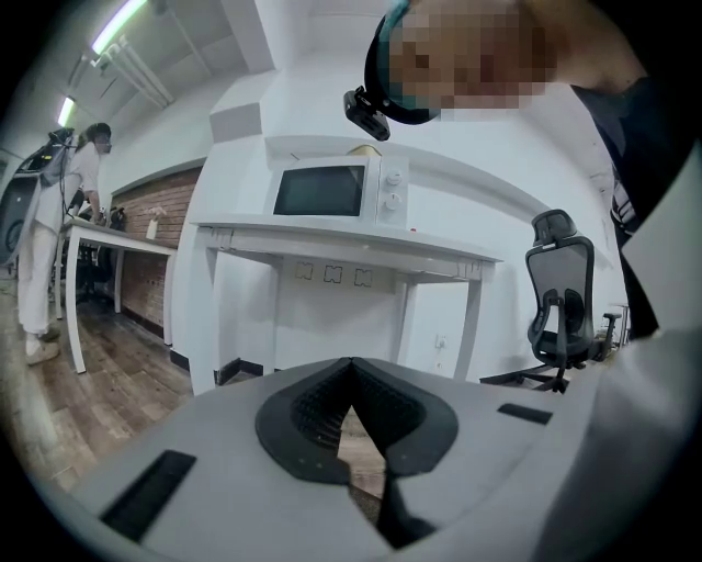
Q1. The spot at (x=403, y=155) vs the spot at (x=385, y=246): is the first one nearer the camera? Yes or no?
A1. No

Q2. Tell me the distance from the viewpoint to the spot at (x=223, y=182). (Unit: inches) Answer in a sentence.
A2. Looking through the camera, the spot at (x=223, y=182) is about 28.5 inches away.

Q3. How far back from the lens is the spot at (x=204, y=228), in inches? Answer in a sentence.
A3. As far as I can tell, the spot at (x=204, y=228) is 12.9 inches from the camera.

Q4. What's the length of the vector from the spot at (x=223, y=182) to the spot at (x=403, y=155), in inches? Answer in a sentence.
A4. Between the spot at (x=223, y=182) and the spot at (x=403, y=155), the distance is 42.9 inches.

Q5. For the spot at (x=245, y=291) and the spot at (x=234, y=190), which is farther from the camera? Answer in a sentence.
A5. Between the spot at (x=245, y=291) and the spot at (x=234, y=190), the greater distance from the camera belongs to the spot at (x=245, y=291).

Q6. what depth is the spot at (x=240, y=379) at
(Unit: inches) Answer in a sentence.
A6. The distance between the lens and the spot at (x=240, y=379) is 31.4 inches.

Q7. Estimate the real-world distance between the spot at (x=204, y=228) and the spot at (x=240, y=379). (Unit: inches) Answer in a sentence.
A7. The spot at (x=204, y=228) and the spot at (x=240, y=379) sit about 35.9 inches from each other.

